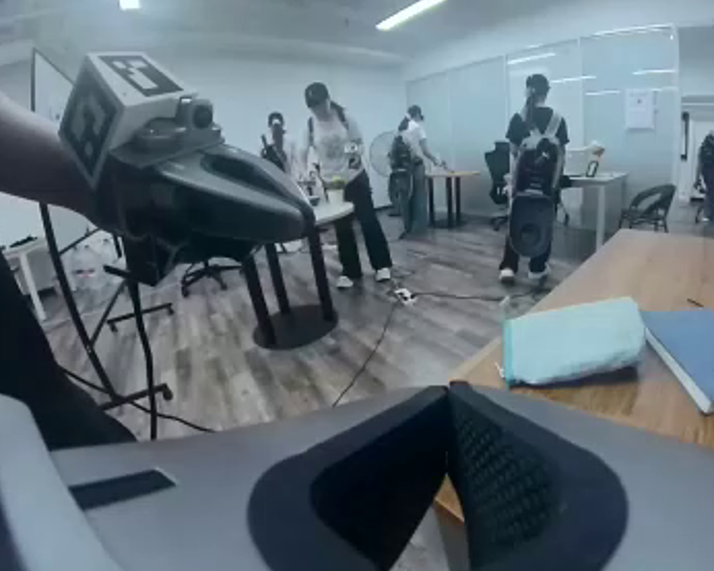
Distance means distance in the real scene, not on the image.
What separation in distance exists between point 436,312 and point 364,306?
1.653ft

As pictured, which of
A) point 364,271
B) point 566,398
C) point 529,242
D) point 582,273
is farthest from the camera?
point 364,271

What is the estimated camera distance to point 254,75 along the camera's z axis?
3.485 metres

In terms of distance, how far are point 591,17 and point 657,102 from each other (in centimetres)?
122.2

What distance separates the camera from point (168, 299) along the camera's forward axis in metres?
2.829

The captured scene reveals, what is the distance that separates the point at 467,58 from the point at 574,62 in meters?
1.525

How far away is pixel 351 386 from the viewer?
4.785 feet

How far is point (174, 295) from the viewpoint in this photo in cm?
290.7

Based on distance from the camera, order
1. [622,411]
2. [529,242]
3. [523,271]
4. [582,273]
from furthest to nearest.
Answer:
[523,271], [529,242], [582,273], [622,411]

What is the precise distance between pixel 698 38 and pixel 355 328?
14.010 ft

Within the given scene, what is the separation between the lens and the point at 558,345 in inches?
12.05

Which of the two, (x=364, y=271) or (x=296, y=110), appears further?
(x=296, y=110)

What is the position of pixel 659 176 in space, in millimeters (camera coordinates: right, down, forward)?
(2849, -969, 1924)

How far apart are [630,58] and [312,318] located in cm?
377.2

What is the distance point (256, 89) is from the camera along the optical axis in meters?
3.553

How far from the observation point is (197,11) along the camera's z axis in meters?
2.795

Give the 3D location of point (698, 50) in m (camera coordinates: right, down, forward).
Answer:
(3.312, -2.317, 1.294)

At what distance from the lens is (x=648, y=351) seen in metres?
0.282

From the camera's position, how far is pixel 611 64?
6.246 ft

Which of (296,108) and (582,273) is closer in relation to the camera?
(582,273)

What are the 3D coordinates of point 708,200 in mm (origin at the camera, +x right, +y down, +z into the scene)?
(3921, -803, 1977)

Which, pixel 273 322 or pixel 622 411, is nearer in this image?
pixel 622 411

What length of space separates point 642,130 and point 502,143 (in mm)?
1556
